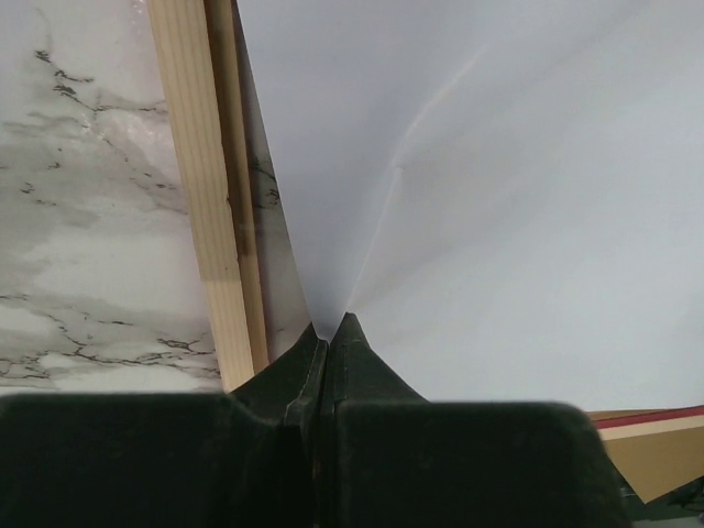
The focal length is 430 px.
**Question:** Need depth of pixel (233,371) from the camera.
**Answer:** 20.2 cm

**Question:** So how far away from us is the paper at (495,198) in this picture?
**Answer:** 18.7 cm

**Question:** Estimate how far the paper at (495,198) lies from pixel (680,264) in the physical scene.
**Answer:** 12.7 cm

**Question:** how far is it pixel (389,160) to pixel (686,164)
**Answer:** 14.0 cm

**Question:** Please verify whether the lens is less than 10 cm from pixel (254,138).
**Answer:** No

